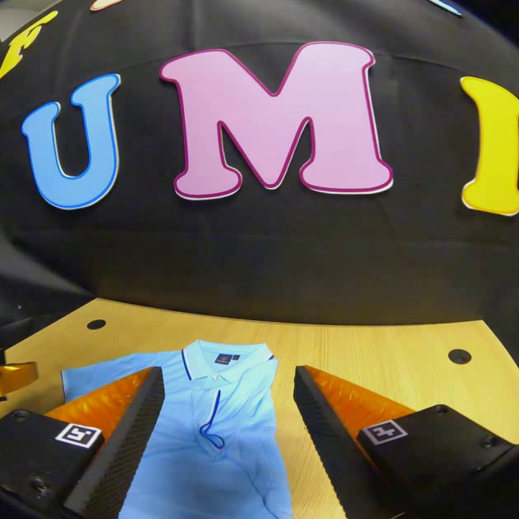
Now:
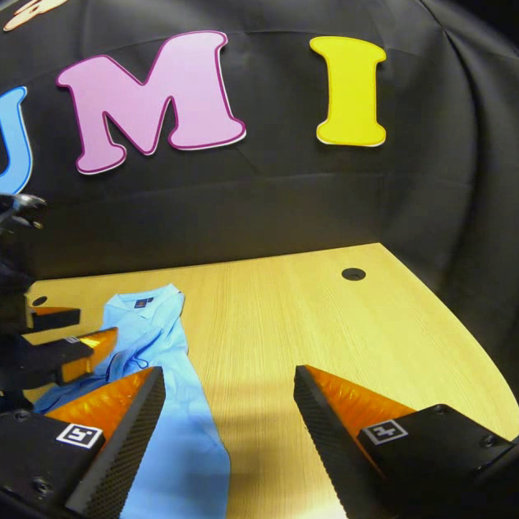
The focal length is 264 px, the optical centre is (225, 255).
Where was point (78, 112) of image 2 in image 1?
[185, 117]
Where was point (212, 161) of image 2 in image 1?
[346, 210]
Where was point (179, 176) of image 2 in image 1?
[303, 222]
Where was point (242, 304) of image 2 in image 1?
hidden
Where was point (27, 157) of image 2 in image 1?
[112, 161]
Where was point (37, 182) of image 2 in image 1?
[121, 195]
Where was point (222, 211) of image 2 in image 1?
[343, 270]
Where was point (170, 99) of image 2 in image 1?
[307, 121]
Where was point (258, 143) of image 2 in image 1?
[400, 196]
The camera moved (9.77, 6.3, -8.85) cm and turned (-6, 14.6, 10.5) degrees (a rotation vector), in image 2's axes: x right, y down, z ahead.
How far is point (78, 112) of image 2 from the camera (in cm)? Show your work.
In image 1: (185, 117)
Lens distortion: too large to triangulate
Estimated depth ≈ 41.3 cm
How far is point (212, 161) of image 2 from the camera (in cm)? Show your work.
In image 1: (346, 210)
Lens distortion: too large to triangulate
Estimated depth ≈ 50.2 cm
